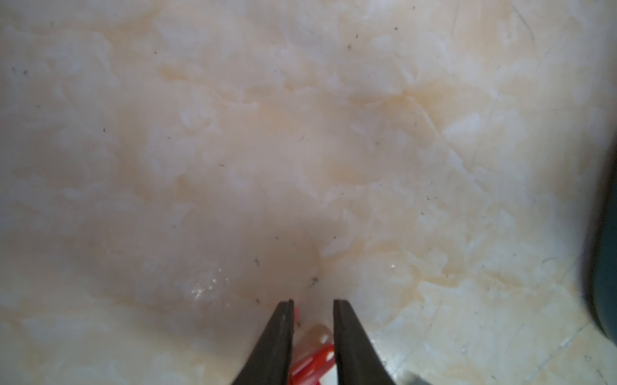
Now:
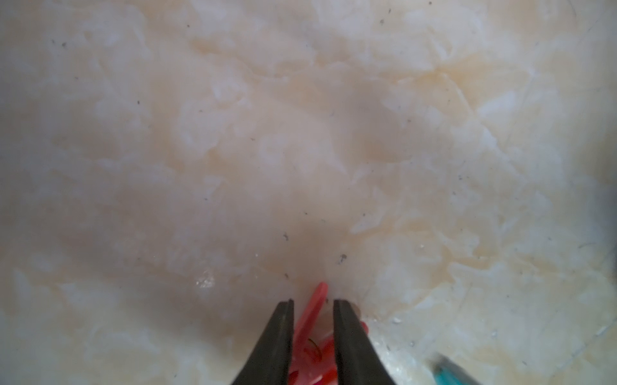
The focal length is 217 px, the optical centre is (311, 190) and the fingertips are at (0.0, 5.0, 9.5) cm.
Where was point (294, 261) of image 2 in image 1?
[265, 286]
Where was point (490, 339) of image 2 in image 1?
[460, 355]
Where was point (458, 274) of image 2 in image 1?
[428, 293]
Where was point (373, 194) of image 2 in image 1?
[343, 216]
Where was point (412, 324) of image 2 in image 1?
[384, 344]
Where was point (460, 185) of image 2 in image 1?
[428, 206]
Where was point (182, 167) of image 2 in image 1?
[149, 194]
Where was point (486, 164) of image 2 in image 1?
[453, 184]
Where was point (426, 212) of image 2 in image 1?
[395, 233]
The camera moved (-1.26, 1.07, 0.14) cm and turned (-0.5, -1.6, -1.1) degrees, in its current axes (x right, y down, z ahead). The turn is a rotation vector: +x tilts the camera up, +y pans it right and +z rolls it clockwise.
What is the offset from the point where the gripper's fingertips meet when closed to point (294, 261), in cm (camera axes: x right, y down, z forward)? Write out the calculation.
In image 1: (265, 286)
Lens distortion: small
With the camera's turn undone = (265, 286) rotated by (0.5, 1.6, 1.1) degrees = (270, 282)
Shift in x = 270 - 294 = -24 px
Pixels from centre = 270 - 311 = -41 px
Depth = (focal length * move right - pixels from centre * move ahead) / shift = (217 * (-1.26) - (-41) * 0.14) / (-24) = (-273.42 - (-5.74)) / (-24) = -267.68 / (-24) = 11.2 cm
Right of the camera ≈ -0.9 cm
Down from the camera ≈ 3.4 cm
From the fingertips = (right, down, depth) - fingertips = (-0.9, 3.4, 11.2) - (0.0, 5.0, 9.5) = (-0.9, -1.6, 1.7) cm
Between the fingers? no
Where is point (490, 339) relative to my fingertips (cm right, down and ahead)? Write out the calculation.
In image 1: (460, 355)
Lens distortion: small
With the camera's turn undone = (460, 355) rotated by (0.5, 1.6, 1.1) degrees = (465, 358)
Shift in x = 465 - 490 = -25 px
Pixels from centre = 465 - 311 = 154 px
Depth = (focal length * move right - pixels from centre * move ahead) / shift = (217 * (-1.26) - 154 * 0.14) / (-25) = (-273.42 - 21.56) / (-25) = -294.98 / (-25) = 11.8 cm
Right of the camera ≈ 9.8 cm
Down from the camera ≈ 7.6 cm
From the fingertips = (right, down, depth) - fingertips = (9.8, 7.6, 11.8) - (0.0, 5.0, 9.5) = (9.8, 2.6, 2.3) cm
Between the fingers? no
